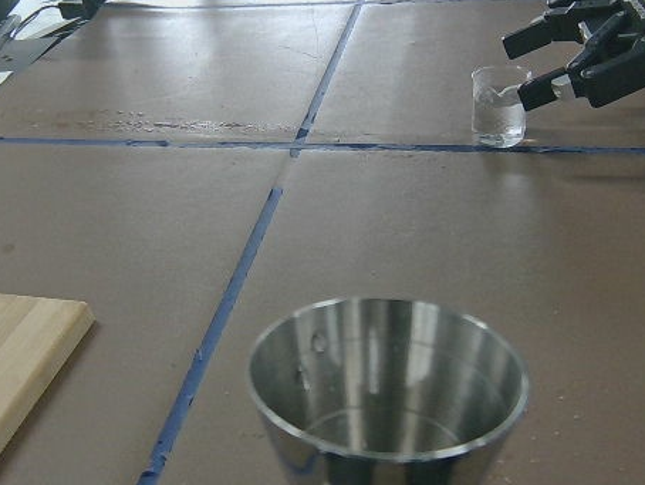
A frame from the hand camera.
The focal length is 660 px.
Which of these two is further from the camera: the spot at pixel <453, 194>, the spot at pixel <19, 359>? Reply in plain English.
The farther one is the spot at pixel <453, 194>.
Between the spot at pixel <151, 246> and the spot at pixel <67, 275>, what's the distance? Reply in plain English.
Estimated: 2.5 inches.
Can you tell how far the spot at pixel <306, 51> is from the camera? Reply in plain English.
About 31.4 inches.
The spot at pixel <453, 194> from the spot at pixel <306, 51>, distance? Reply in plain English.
I get 13.9 inches.
